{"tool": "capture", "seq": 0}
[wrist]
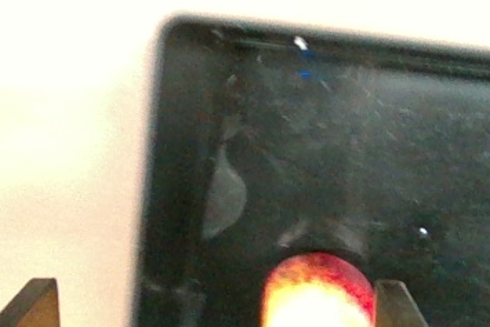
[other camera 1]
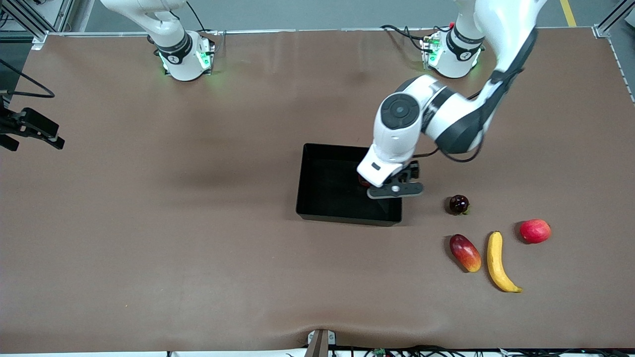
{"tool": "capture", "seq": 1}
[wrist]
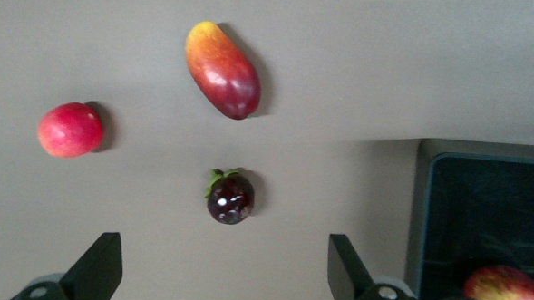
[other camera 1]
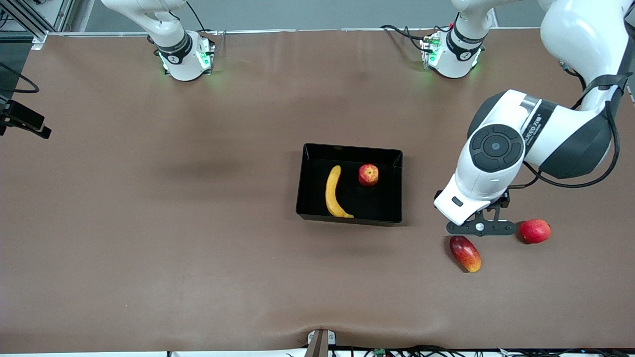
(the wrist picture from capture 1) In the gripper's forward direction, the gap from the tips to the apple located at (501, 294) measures 162 millimeters.
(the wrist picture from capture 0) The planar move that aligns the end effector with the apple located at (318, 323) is 47 millimeters right and 68 millimeters down.
